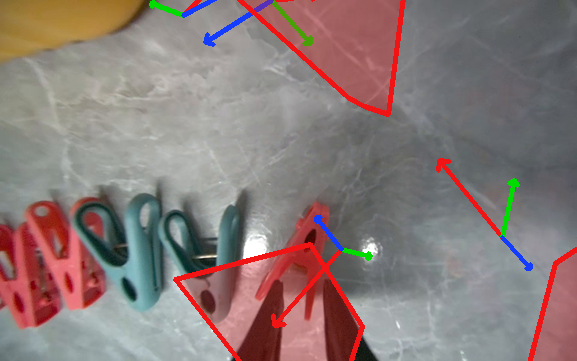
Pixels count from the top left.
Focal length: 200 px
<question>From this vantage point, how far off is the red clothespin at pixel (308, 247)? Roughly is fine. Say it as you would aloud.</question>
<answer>Ten centimetres.</answer>
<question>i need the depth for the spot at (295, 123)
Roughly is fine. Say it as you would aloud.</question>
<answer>Ten centimetres.</answer>
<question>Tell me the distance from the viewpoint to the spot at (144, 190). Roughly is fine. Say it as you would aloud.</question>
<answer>Eleven centimetres.</answer>
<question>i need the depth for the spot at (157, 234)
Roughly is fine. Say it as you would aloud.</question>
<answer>Ten centimetres.</answer>
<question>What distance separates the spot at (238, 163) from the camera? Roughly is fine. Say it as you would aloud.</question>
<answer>Ten centimetres.</answer>
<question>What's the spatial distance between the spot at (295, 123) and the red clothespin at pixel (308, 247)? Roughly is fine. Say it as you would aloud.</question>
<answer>Six centimetres.</answer>
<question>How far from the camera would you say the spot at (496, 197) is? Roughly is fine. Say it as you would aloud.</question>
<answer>Ten centimetres.</answer>
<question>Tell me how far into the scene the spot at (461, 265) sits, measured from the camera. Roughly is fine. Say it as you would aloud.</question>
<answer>Ten centimetres.</answer>
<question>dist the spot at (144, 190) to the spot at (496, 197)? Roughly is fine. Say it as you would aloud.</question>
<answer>Eighteen centimetres.</answer>
